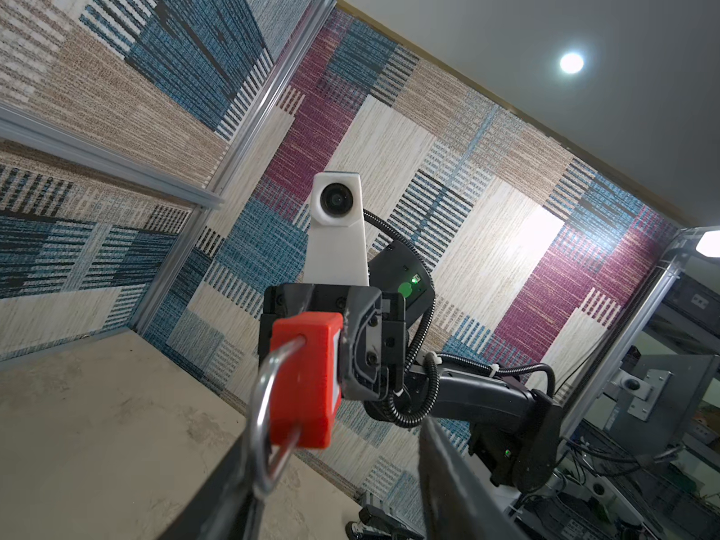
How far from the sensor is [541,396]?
40.1 centimetres

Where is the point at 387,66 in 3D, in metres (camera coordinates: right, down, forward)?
(0.067, -0.476, 0.749)

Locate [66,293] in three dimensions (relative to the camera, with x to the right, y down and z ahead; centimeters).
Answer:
(-55.9, 4.2, 54.8)

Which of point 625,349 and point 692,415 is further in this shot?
point 625,349

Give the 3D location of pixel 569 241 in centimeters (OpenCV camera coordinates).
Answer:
(50.7, -6.6, 76.1)

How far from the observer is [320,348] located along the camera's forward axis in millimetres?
100

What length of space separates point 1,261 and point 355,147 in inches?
26.66

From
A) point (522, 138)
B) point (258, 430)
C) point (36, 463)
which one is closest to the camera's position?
point (258, 430)

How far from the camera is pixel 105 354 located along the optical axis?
2.042 feet

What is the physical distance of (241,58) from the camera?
609mm

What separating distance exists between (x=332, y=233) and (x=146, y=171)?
0.47 m

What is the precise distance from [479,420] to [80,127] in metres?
0.65

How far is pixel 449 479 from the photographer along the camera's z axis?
0.229ft

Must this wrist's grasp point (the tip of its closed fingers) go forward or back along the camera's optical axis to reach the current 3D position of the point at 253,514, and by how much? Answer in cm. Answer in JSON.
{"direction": "back", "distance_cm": 1.7}

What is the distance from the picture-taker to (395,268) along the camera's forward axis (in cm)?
28.9

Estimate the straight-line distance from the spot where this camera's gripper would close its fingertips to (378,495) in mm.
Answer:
862

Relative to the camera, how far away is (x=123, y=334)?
70.7 cm

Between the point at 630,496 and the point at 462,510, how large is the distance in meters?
0.93

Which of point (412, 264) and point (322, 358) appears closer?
point (322, 358)

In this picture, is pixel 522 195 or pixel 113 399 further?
pixel 522 195

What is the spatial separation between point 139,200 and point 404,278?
1.935 ft

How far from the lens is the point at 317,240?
8.17 inches

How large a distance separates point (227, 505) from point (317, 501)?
73.4 centimetres

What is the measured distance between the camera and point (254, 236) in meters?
0.78

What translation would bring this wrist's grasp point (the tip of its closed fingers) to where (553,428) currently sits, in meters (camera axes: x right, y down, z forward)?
(0.244, 0.135, 0.298)

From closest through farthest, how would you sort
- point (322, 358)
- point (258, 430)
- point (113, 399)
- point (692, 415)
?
point (258, 430)
point (322, 358)
point (113, 399)
point (692, 415)

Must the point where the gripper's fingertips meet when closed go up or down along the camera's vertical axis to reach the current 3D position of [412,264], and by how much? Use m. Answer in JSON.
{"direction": "up", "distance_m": 0.054}
